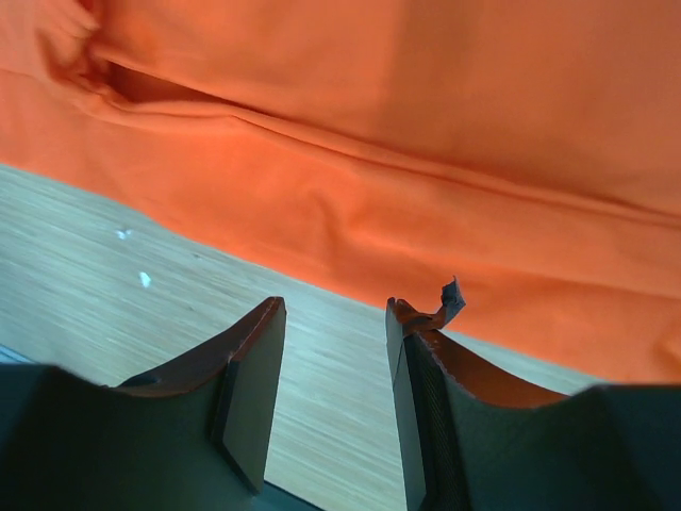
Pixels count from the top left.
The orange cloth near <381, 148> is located 3.5 inches from the end effector's fingertips.
